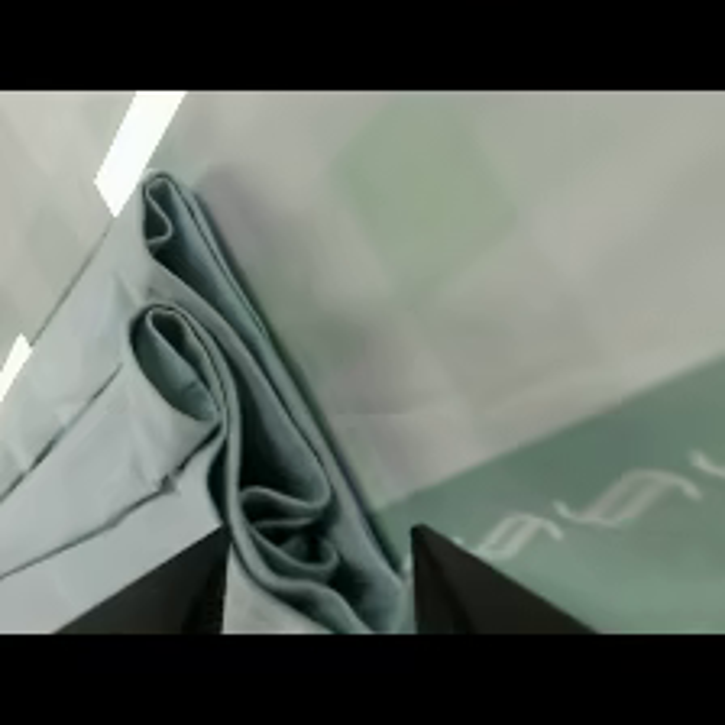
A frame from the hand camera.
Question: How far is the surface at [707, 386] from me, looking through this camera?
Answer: 0.145 metres.

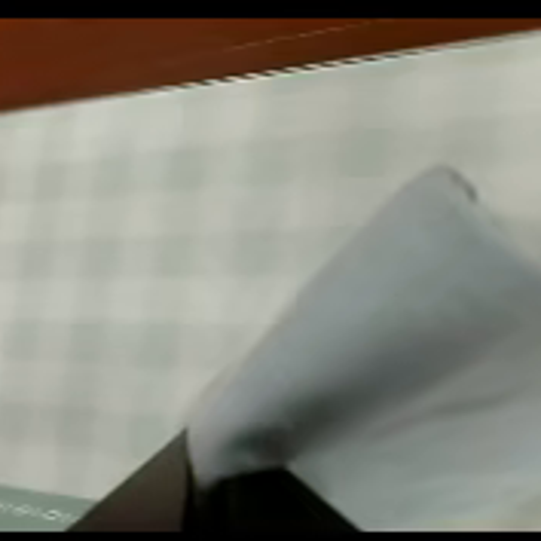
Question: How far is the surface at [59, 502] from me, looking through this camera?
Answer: 0.608 metres.

